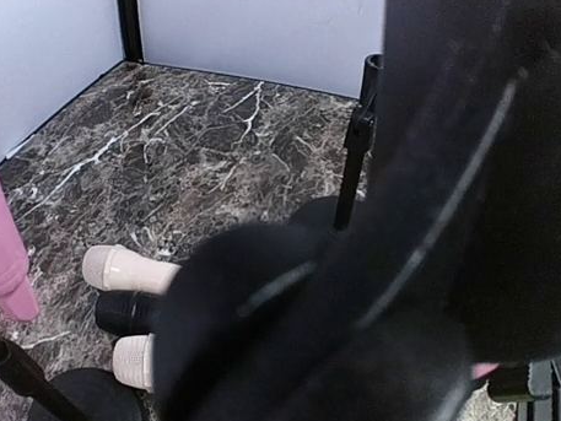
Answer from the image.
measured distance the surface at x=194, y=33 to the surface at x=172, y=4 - 0.075 metres
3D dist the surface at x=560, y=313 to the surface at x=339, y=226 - 0.378 metres
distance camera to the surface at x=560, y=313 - 0.060 metres
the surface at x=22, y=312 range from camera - 0.175 metres
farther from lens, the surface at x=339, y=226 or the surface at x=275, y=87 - the surface at x=275, y=87
